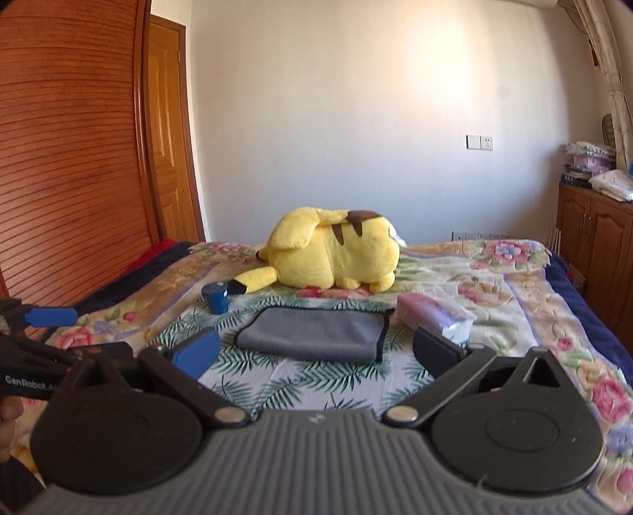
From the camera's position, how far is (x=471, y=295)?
0.702 m

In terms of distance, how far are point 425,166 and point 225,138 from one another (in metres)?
1.318

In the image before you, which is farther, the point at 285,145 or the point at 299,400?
the point at 285,145

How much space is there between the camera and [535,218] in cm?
146.0

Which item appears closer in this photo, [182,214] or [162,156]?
[162,156]

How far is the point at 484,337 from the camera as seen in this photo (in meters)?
0.530

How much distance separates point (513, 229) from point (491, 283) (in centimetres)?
109.9

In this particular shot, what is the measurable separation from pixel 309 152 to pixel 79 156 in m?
1.329

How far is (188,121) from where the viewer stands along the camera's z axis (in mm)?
1784

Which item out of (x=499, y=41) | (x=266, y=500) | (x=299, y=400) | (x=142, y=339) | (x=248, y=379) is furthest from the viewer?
(x=499, y=41)

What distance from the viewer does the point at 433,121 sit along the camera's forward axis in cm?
146.6

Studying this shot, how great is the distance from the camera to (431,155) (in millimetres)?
1542

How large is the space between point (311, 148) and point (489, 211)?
3.806 feet

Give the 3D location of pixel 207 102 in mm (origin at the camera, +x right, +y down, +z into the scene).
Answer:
(-779, -1110, 1756)

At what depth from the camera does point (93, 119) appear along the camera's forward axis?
2.198ft

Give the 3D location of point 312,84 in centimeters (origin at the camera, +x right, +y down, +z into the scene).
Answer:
(-3.2, -106.3, 156.5)

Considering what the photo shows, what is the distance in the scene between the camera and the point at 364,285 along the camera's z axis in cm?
84.2
